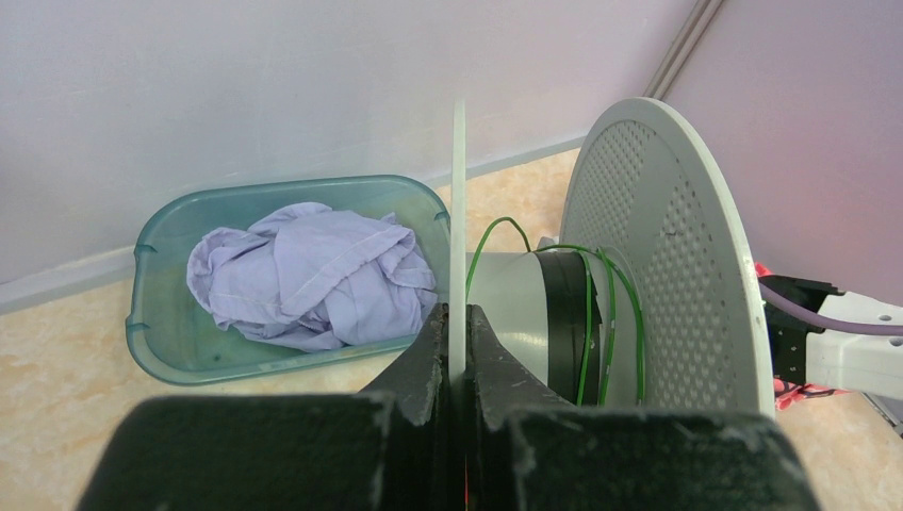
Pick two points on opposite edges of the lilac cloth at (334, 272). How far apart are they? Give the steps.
True size ≈ 27.2 cm
Edge pixels: (194, 295), (422, 259)
Size in pixels = √((422 − 194)² + (295 − 259)²) = 231 px
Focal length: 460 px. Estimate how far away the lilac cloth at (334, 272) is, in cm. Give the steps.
Depth = focal length × true size ÷ size in pixels = 460 × 27.2 ÷ 231 = 54.2 cm
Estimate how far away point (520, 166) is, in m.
0.801
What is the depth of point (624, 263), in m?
0.163
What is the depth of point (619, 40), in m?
0.729
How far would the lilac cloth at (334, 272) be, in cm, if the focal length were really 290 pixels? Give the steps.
Depth = focal length × true size ÷ size in pixels = 290 × 27.2 ÷ 231 = 34.1 cm
